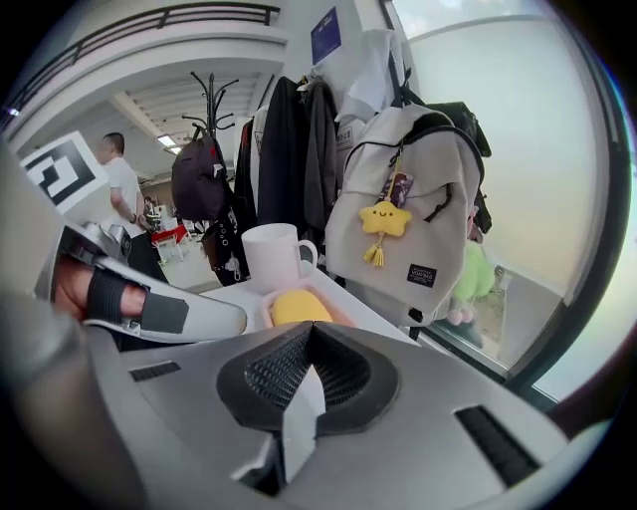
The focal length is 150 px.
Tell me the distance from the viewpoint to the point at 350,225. roughly 0.291 m
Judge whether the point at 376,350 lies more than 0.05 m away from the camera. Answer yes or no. yes
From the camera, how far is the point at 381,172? roughly 0.275 m
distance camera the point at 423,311 roughly 0.201 m
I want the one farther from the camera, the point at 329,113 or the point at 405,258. the point at 329,113
